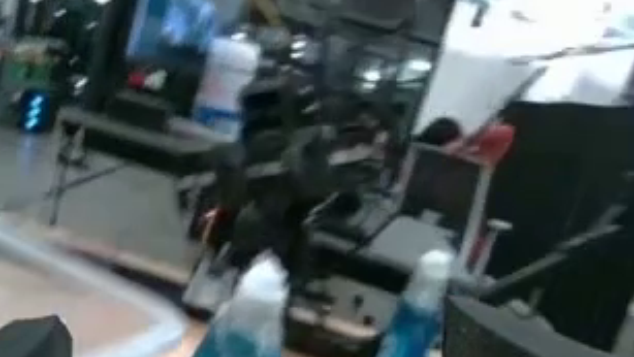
For the log: distance between the spot at pixel 583,159 and the spot at pixel 219,93?
1) 5.85 metres
2) 3.31 metres
3) 18.20 metres
4) 10.31 metres
2)
How far away does the spot at pixel 583,168 sit from the point where this was shot?
1) 4.29 metres
2) 1.97 metres
3) 9.36 metres
1)
What's the z-distance of the spot at pixel 476,71 from the camera?
1) 1.46 metres
2) 0.80 metres
3) 4.91 metres
4) 2.68 metres
3)
Give the depth of the spot at pixel 612,269 relative to the camera.
1) 0.16 metres
2) 0.78 metres
3) 0.36 metres
4) 0.07 metres
2)
